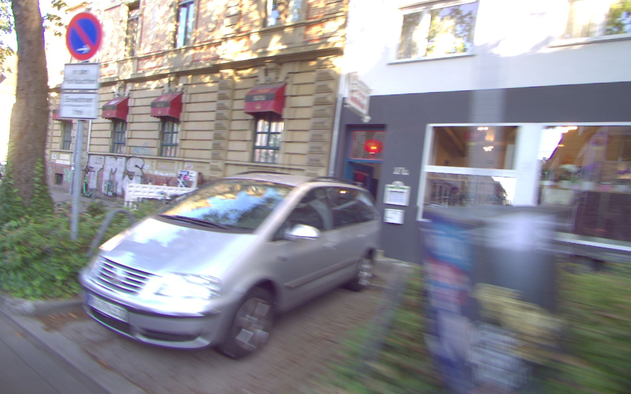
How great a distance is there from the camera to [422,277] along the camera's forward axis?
22.0 feet

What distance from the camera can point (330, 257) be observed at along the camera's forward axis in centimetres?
407

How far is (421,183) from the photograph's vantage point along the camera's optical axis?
7.82 m

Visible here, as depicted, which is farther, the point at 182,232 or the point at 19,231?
the point at 19,231

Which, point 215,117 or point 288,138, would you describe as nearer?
point 288,138

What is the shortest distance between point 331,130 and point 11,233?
673 cm

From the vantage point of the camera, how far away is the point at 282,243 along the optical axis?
3.34 metres

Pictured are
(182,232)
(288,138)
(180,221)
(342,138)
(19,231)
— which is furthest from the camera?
(288,138)

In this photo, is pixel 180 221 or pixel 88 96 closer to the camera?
pixel 180 221

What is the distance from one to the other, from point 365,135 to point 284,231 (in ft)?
26.0

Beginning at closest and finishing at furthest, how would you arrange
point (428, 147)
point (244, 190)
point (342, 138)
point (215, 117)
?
point (244, 190), point (428, 147), point (342, 138), point (215, 117)

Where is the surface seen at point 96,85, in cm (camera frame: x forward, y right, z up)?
(402, -260, 127)

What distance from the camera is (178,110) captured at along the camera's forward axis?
12326mm

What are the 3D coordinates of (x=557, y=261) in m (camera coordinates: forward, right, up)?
(1.63, 1.17, -0.30)

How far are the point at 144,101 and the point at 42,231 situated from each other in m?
10.9

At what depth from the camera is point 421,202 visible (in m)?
7.81

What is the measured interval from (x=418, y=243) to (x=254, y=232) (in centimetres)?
553

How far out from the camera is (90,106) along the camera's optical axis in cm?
404

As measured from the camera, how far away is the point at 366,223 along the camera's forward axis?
535cm

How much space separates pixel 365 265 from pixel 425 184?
320cm

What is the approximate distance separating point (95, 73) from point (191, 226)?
234 cm

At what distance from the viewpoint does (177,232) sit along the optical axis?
3.10 m

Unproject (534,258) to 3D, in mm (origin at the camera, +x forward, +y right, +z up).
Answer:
(1477, 962, -260)
